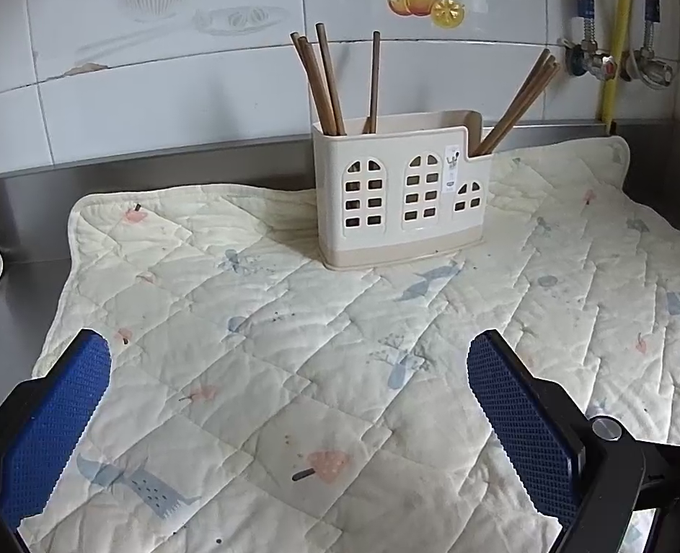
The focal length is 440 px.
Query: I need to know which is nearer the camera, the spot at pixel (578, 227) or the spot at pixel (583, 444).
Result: the spot at pixel (583, 444)
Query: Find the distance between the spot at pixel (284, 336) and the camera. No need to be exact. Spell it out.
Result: thirty-eight centimetres
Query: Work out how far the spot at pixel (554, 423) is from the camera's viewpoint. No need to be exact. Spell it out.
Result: eight centimetres
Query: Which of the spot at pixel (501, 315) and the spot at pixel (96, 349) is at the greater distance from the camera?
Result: the spot at pixel (501, 315)
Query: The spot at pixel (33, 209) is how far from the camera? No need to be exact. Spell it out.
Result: forty-seven centimetres
